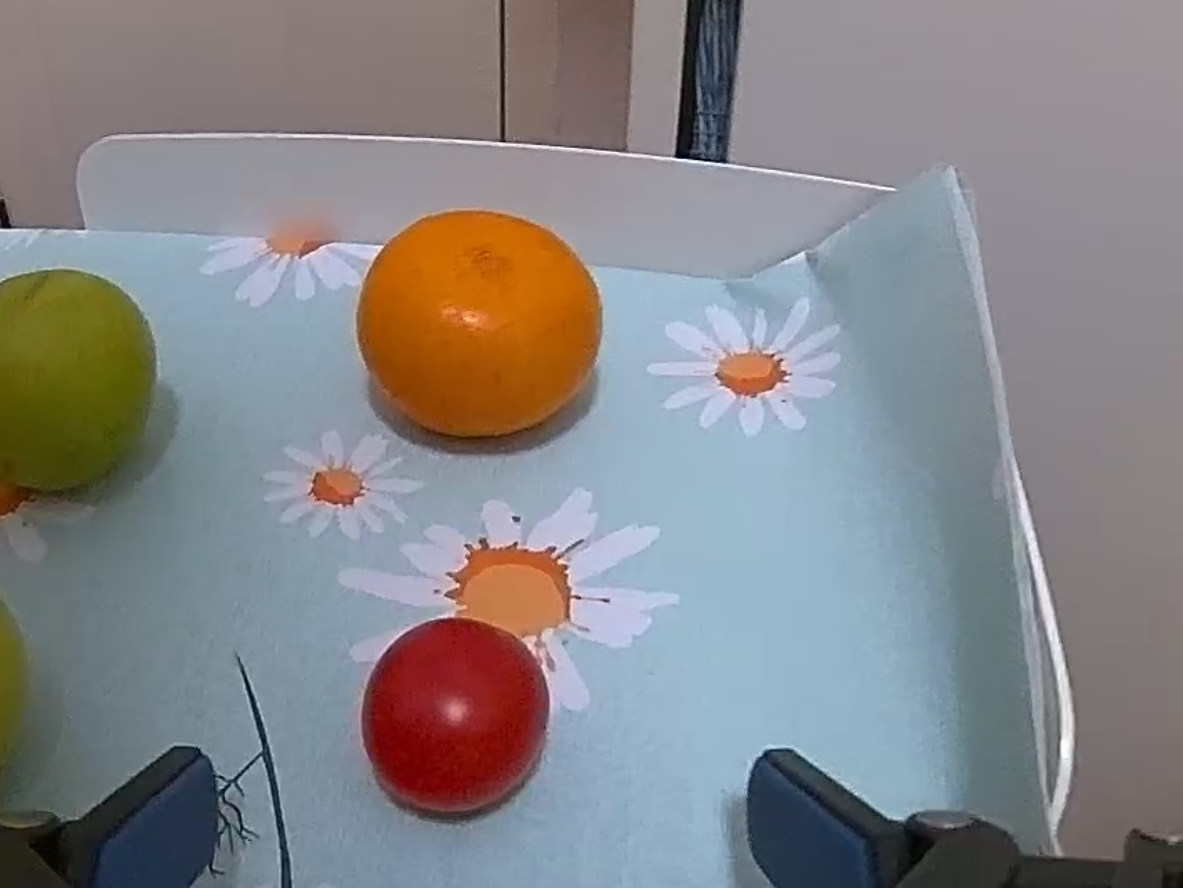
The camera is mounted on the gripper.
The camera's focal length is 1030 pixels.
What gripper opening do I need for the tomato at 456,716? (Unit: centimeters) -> 3.2 cm
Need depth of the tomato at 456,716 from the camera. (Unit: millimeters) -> 164 mm
